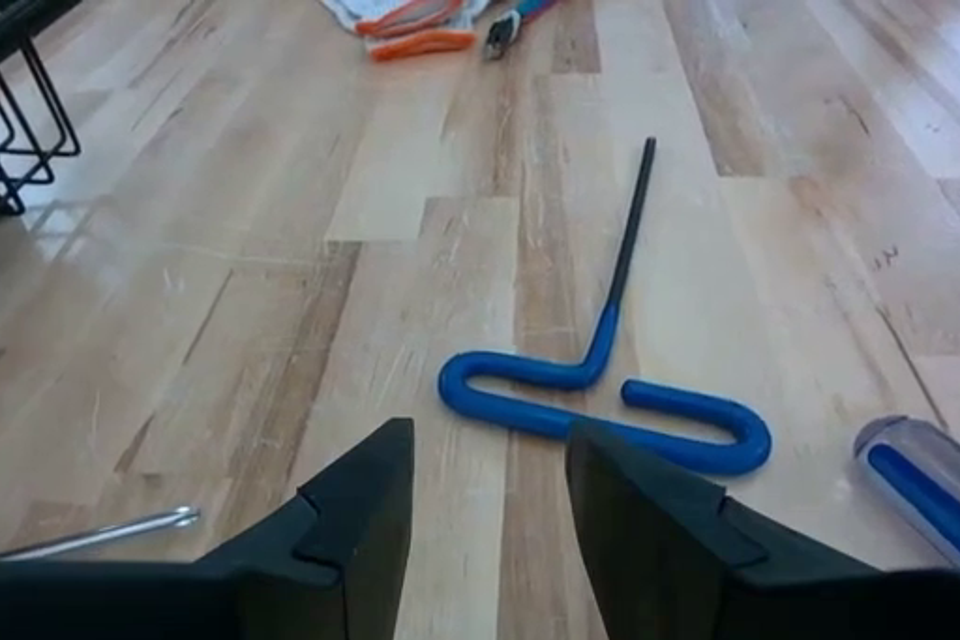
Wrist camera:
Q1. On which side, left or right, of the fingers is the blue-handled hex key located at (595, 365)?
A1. Right

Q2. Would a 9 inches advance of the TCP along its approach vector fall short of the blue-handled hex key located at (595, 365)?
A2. No

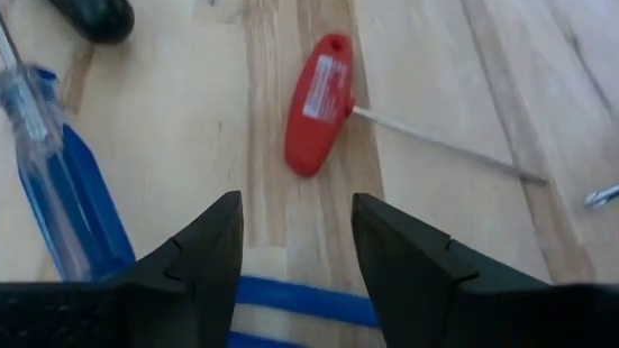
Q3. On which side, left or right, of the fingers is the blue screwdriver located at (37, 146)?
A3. Left

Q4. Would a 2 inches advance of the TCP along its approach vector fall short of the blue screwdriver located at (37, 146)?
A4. No

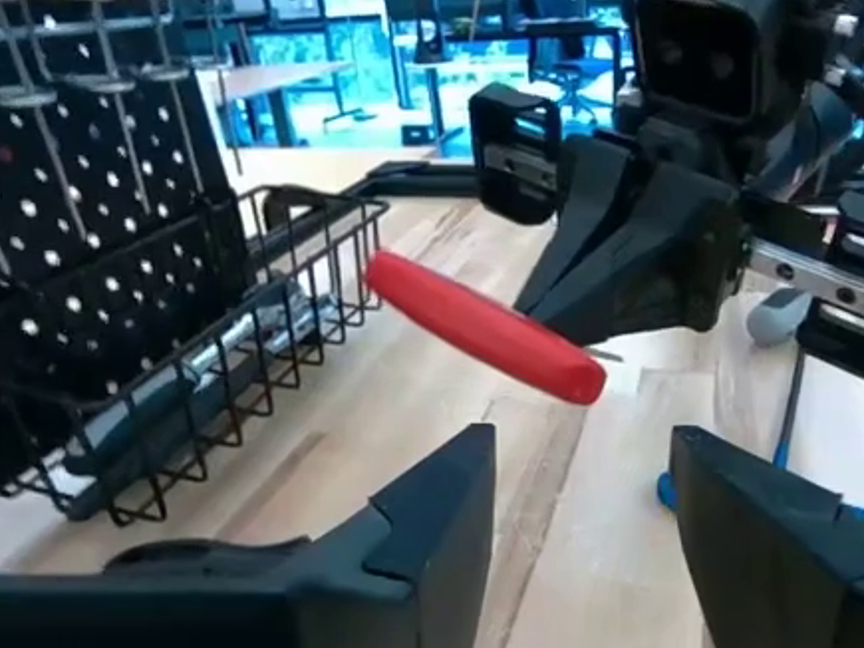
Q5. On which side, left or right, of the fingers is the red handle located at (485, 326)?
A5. Left

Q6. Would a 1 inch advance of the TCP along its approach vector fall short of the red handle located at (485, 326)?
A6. Yes

